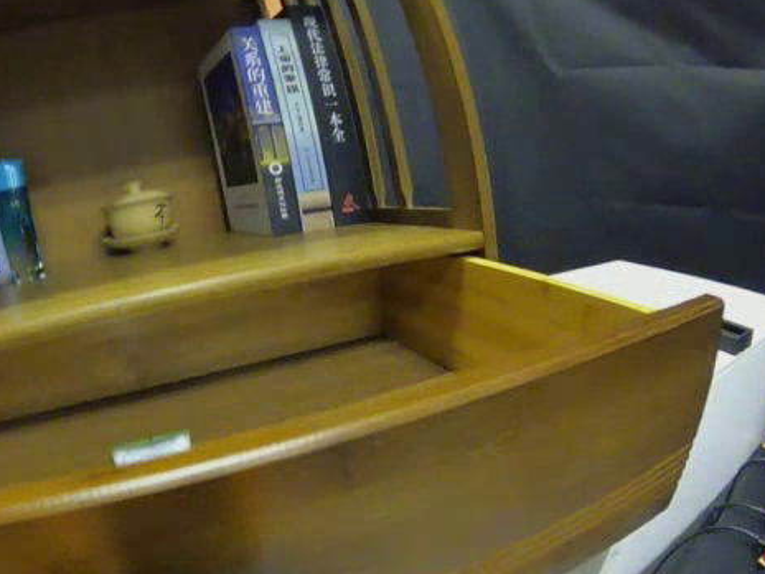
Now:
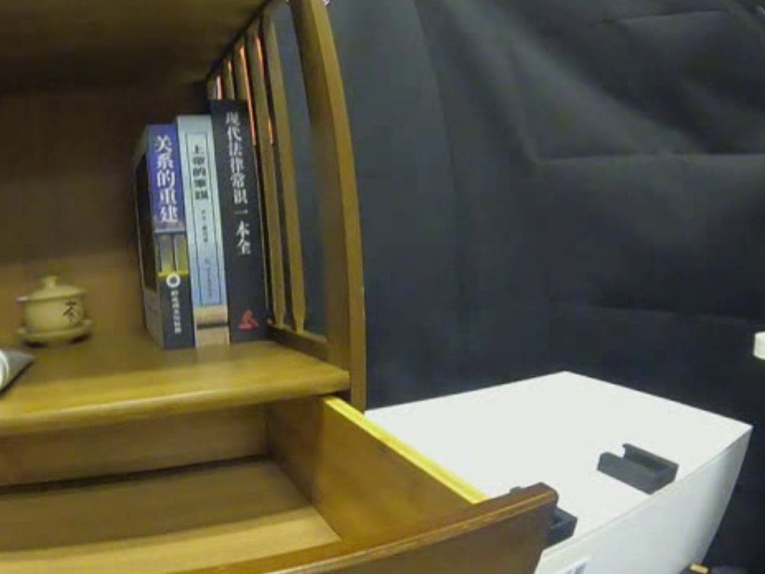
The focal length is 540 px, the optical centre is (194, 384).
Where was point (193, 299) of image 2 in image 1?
[297, 185]
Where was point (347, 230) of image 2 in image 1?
[460, 105]
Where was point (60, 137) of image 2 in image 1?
[115, 55]
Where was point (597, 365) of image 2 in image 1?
[646, 254]
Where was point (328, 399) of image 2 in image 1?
[467, 258]
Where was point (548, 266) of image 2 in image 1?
[584, 167]
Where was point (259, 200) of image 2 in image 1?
[347, 92]
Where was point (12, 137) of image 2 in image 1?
[66, 58]
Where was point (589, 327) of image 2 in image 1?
[630, 221]
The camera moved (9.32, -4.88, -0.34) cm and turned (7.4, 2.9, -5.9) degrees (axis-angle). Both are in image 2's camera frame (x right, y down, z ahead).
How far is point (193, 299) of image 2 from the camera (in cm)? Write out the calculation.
Match in image 1: (297, 185)
Lens distortion: too large to triangulate
Depth ~ 52.7 cm
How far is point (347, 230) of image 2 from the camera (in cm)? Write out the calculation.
Match in image 1: (460, 105)
Lens distortion: too large to triangulate
Depth ~ 35.1 cm
